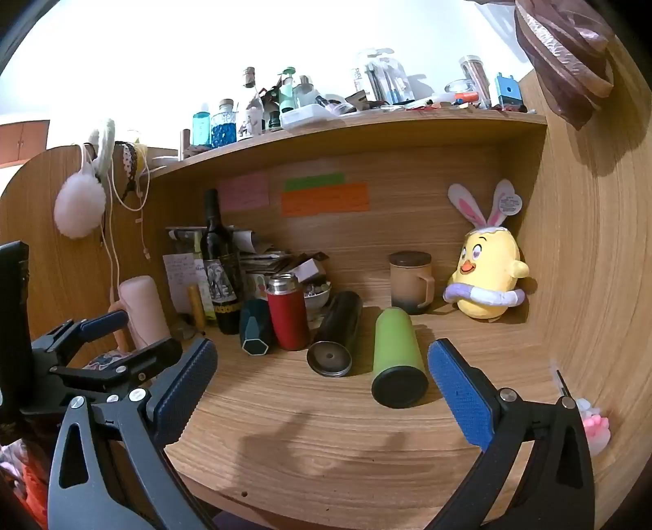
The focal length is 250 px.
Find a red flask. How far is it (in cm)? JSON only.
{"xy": [287, 312], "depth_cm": 39.8}
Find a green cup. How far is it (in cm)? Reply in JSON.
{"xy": [396, 356], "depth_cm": 27.0}
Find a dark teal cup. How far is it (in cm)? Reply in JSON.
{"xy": [255, 328], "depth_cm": 40.4}
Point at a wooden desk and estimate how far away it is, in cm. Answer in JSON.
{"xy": [326, 440], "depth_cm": 22.8}
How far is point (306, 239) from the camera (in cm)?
59.9
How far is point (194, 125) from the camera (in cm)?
45.8
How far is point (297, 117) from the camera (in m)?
0.30
